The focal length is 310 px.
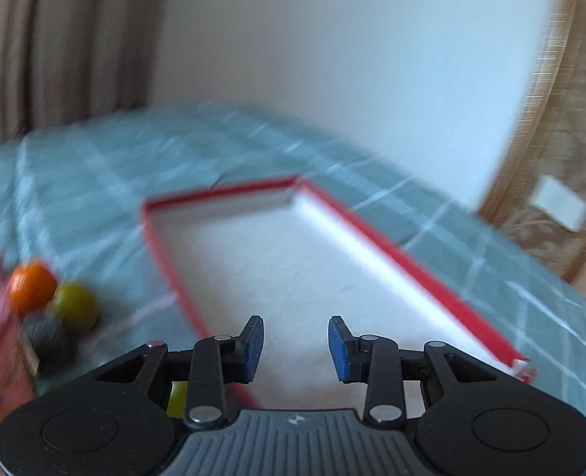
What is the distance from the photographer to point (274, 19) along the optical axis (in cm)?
76.3

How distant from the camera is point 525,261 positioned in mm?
433

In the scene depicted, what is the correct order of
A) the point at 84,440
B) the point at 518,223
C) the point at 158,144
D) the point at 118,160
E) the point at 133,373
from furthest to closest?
the point at 518,223, the point at 158,144, the point at 118,160, the point at 133,373, the point at 84,440

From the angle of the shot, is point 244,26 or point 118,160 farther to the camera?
point 244,26

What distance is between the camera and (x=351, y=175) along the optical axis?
49.4cm

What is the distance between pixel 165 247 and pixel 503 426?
0.263m

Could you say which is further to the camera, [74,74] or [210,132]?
[74,74]

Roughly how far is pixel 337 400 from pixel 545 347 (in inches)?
11.47

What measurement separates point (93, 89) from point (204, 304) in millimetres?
1079

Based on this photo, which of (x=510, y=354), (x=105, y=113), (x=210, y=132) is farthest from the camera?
(x=105, y=113)

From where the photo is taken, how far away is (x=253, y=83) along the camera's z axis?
88.9 centimetres

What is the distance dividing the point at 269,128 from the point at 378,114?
361mm

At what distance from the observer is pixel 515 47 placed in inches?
20.73

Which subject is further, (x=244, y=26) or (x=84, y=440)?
(x=244, y=26)

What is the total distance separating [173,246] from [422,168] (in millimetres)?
746

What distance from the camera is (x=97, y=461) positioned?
0.035 metres

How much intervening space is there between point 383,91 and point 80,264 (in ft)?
2.644

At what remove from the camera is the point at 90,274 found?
0.206 meters

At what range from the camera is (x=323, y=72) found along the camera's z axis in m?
0.794

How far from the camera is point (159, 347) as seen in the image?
8.3 centimetres

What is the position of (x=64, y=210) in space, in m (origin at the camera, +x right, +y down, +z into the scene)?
(-0.238, -0.031, 0.255)

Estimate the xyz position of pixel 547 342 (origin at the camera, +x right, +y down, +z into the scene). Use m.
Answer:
(0.320, 0.127, 0.270)

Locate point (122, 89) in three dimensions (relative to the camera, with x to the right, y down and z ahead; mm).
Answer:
(-652, -577, 951)
